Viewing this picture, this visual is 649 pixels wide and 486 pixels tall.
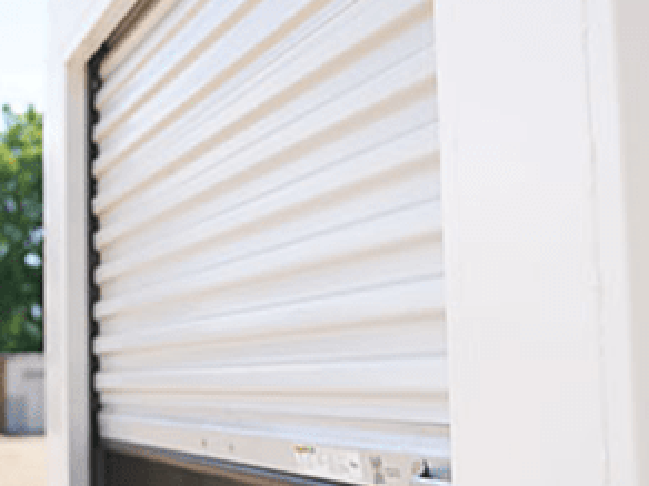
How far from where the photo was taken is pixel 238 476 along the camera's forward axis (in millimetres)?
2267

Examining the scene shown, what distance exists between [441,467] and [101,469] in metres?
2.08

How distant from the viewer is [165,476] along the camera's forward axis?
296cm

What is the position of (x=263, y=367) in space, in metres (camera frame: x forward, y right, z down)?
(2.16, -0.12, 0.25)

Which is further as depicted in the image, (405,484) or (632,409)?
(405,484)

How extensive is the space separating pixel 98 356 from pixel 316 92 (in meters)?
1.76

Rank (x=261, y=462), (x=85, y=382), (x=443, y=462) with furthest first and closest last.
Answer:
(x=85, y=382), (x=261, y=462), (x=443, y=462)

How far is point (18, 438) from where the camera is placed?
22.3 m

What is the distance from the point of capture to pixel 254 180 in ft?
7.30

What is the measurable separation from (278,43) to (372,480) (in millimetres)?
895

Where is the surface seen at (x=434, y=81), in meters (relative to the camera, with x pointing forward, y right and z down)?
(1.51, 0.16, -0.23)

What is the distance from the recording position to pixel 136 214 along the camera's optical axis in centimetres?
300

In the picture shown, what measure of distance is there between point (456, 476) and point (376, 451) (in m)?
0.63

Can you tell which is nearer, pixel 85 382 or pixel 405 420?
pixel 405 420

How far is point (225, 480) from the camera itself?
2.60 metres

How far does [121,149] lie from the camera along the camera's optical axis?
3145 millimetres

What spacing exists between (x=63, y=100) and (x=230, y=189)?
130 centimetres

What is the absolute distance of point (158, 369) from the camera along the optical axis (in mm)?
2849

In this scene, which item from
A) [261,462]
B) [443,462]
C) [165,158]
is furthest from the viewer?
[165,158]

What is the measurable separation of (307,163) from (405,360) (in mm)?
503

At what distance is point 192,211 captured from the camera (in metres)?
2.61

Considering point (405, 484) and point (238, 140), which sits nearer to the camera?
point (405, 484)

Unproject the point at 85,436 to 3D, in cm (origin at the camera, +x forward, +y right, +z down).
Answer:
(337, -73, 59)
